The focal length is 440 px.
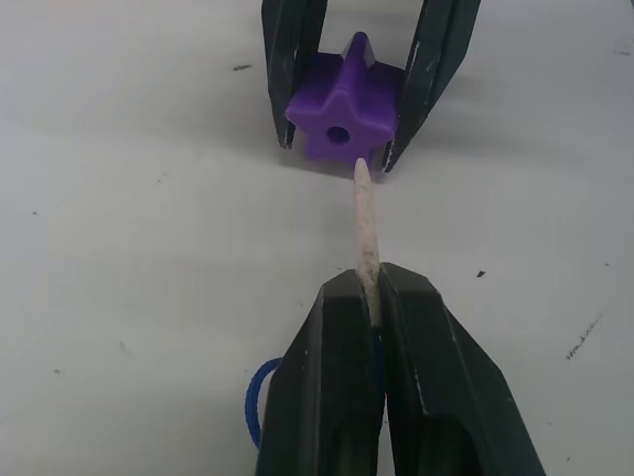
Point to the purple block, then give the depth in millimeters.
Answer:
(342, 116), 128 millimeters

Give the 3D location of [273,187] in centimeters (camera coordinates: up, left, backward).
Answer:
(1.7, 1.4, -14.7)

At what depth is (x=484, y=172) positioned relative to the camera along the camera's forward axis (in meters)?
0.15

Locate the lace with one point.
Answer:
[364, 214]

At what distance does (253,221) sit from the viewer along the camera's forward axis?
0.460ft

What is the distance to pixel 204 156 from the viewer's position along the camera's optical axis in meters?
0.15

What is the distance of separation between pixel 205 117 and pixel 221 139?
1.3 cm

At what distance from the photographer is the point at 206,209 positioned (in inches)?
5.63

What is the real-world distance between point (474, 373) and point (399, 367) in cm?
1.1

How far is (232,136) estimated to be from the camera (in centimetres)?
15.9

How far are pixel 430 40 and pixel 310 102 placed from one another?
3.8 cm

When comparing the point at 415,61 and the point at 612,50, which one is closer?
the point at 415,61

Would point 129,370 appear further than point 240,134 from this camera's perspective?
No

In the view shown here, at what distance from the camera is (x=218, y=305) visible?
0.411ft

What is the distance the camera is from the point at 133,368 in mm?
118

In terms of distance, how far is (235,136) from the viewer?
0.16 m

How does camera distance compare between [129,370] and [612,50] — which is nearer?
[129,370]

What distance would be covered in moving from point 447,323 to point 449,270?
0.06 meters

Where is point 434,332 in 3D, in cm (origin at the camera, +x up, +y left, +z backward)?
(-1.5, -1.9, -6.8)
